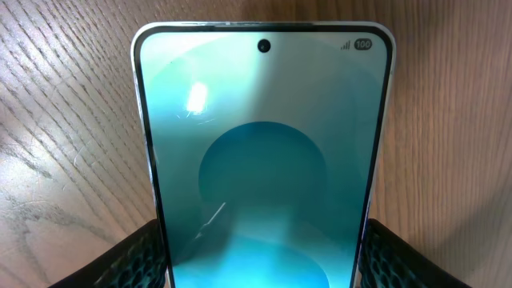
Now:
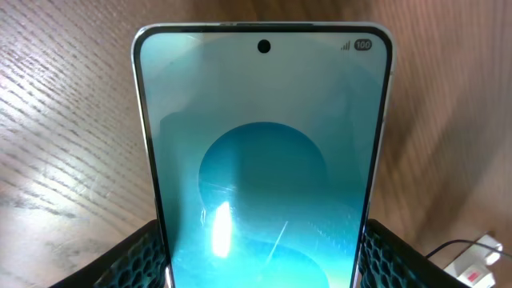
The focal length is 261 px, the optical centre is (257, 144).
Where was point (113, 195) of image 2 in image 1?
[98, 166]
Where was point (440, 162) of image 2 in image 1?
[428, 232]
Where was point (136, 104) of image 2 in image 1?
hidden
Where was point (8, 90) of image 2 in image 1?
[35, 25]
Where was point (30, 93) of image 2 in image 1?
[55, 35]
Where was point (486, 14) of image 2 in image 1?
[500, 100]
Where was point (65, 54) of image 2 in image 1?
[105, 9]
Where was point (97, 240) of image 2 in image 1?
[63, 209]
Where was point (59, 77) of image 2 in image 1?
[91, 29]
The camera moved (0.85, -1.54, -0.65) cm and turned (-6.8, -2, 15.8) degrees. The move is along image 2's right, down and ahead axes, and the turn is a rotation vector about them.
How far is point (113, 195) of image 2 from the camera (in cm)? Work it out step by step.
In image 1: (98, 166)
Lens distortion: small
Corrected for the turn = (98, 166) rotated by (6.8, 2, -15.8) degrees = (119, 175)
Disparity in y = 175 - 195 = -20 px
Pixels from centre = 175 - 144 = 31 px
Depth = (focal length * move down - pixels from centre * move ahead) / disparity = (261 * (-1.54) - 31 * (-0.65)) / (-20) = (-401.94 - (-20.15)) / (-20) = -381.79 / (-20) = 19.1 cm
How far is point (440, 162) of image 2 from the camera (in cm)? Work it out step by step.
In image 1: (428, 232)
Lens distortion: small
Corrected for the turn = (428, 232) rotated by (6.8, 2, -15.8) degrees = (451, 150)
Disparity in y = 150 - 162 = -12 px
Pixels from centre = 150 - 144 = 6 px
Depth = (focal length * move down - pixels from centre * move ahead) / disparity = (261 * (-1.54) - 6 * (-0.65)) / (-12) = (-401.94 - (-3.9)) / (-12) = -398.04 / (-12) = 33.2 cm
